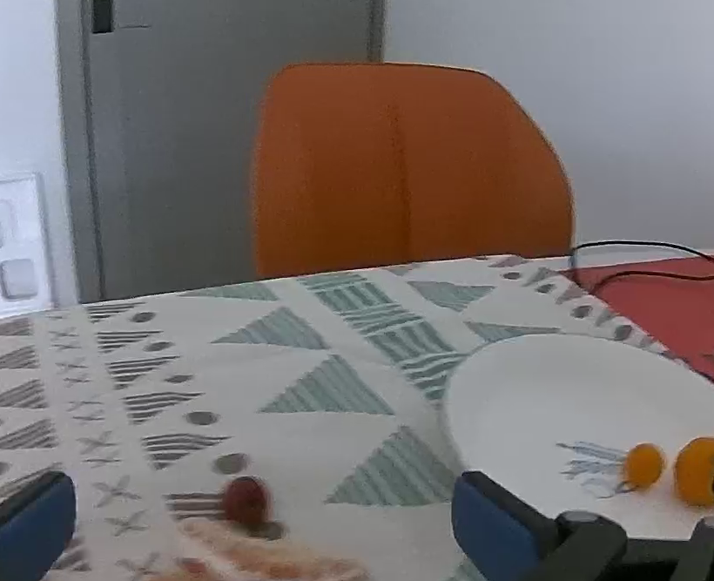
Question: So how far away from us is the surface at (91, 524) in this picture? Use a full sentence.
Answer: From the look of it, the surface at (91, 524) is 0.28 meters from the camera.

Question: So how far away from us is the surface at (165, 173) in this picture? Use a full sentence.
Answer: From the look of it, the surface at (165, 173) is 1.63 meters from the camera.

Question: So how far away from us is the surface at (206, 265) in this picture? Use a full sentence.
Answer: From the look of it, the surface at (206, 265) is 1.78 meters from the camera.

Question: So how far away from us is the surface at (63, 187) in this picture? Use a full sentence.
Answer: From the look of it, the surface at (63, 187) is 1.53 meters from the camera.

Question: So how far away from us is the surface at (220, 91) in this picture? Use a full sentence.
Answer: From the look of it, the surface at (220, 91) is 1.62 meters from the camera.

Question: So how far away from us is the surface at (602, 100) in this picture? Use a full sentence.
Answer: From the look of it, the surface at (602, 100) is 1.11 meters from the camera.

